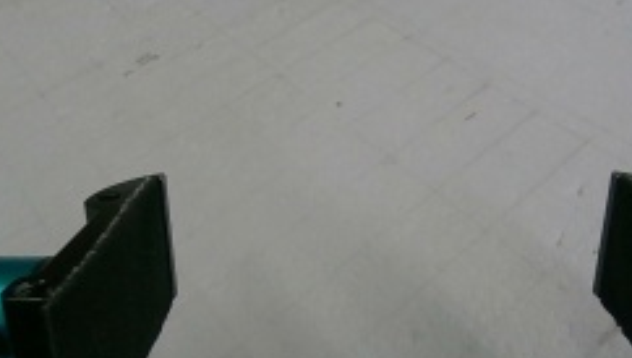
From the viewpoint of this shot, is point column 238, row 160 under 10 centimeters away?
no
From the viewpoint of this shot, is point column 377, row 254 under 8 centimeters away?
no
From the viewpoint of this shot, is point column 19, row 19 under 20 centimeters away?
no
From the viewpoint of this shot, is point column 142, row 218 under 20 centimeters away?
yes
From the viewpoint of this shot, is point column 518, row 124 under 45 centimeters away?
yes
